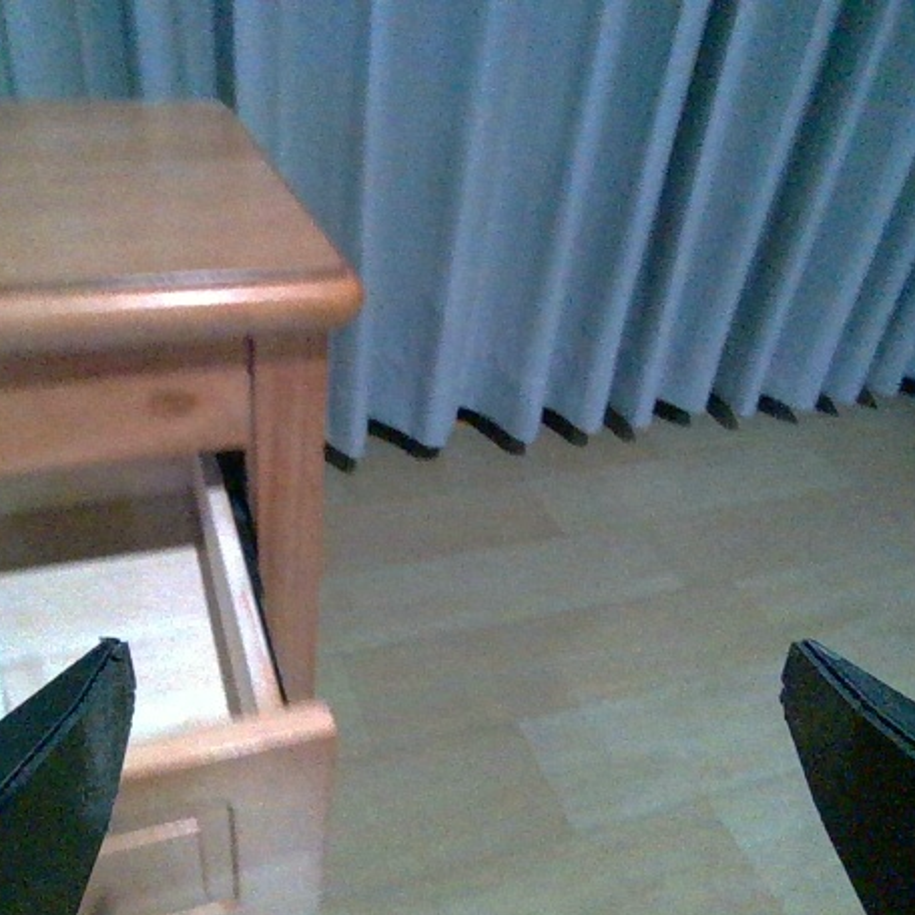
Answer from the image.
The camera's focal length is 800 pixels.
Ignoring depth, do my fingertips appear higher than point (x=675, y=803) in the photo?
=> Yes.
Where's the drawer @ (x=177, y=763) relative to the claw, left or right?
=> Left, no doubt.
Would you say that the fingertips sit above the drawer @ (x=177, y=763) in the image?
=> Yes.
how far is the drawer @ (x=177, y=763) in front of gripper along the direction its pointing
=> Still 0.113 m.
